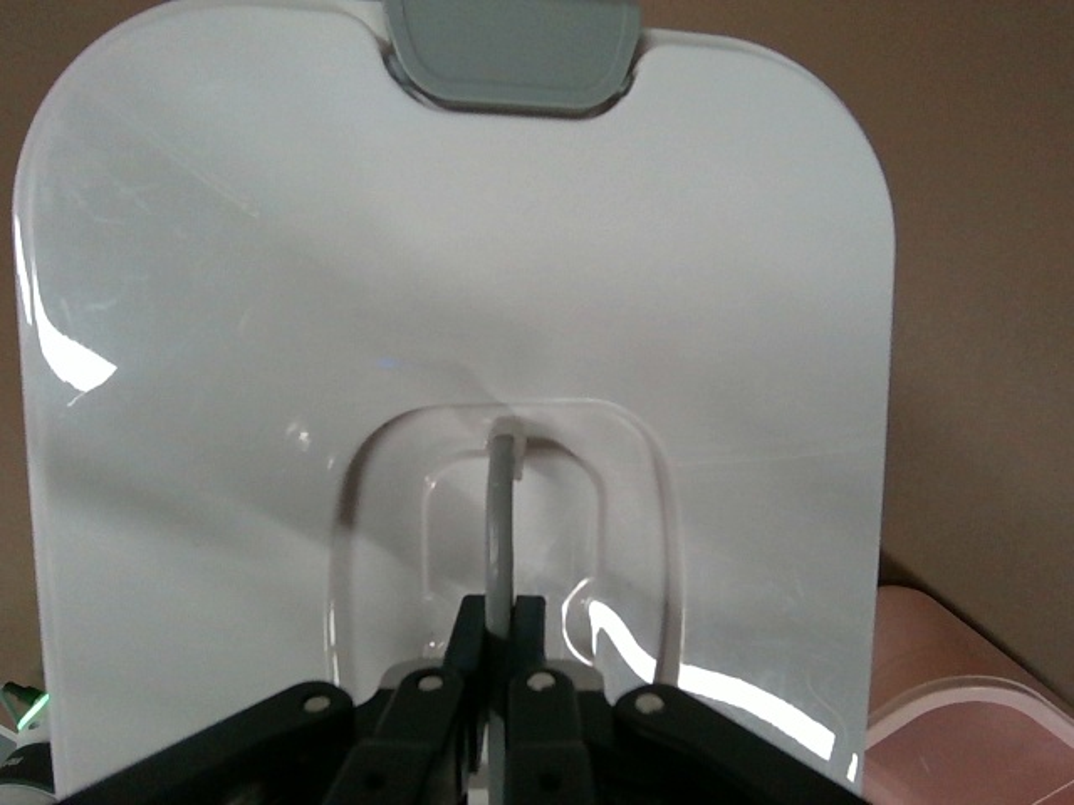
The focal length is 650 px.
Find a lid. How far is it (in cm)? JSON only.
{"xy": [705, 252], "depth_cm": 17.1}
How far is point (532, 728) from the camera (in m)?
0.100
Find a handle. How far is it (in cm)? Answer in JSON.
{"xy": [499, 522], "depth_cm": 15.4}
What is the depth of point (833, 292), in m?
0.178
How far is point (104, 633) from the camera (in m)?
0.166
